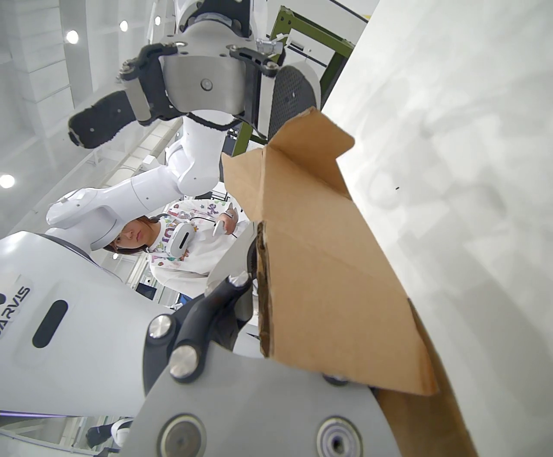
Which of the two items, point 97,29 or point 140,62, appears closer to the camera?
point 140,62

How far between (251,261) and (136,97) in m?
0.128

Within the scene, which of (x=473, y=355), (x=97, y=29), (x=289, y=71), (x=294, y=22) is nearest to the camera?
(x=289, y=71)

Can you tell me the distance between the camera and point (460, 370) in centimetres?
14.1

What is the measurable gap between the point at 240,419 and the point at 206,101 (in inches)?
6.96

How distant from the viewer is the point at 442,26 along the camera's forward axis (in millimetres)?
220

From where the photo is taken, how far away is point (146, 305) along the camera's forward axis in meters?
0.409

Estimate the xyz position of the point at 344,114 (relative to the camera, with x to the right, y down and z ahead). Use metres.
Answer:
(0.142, -0.202, 0.406)

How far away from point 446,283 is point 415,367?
0.150 meters

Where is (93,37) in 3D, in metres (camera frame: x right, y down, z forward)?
(-3.169, -3.122, 3.243)

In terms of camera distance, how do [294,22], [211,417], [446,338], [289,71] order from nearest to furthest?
1. [211,417]
2. [289,71]
3. [446,338]
4. [294,22]

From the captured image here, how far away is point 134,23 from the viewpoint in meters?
3.783

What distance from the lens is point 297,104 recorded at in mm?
122

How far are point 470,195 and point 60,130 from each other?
555.0 centimetres

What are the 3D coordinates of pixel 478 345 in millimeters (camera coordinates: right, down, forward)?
(152, 96, 136)

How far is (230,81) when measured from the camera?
0.141 m

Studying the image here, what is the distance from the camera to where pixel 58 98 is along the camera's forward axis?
129.44 inches

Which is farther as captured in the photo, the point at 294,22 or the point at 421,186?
the point at 294,22

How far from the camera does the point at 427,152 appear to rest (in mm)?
218

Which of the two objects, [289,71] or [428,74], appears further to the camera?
[428,74]

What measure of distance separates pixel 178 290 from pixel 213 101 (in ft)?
2.894

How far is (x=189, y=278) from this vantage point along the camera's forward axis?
0.849m

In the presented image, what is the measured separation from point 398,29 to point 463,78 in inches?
7.16
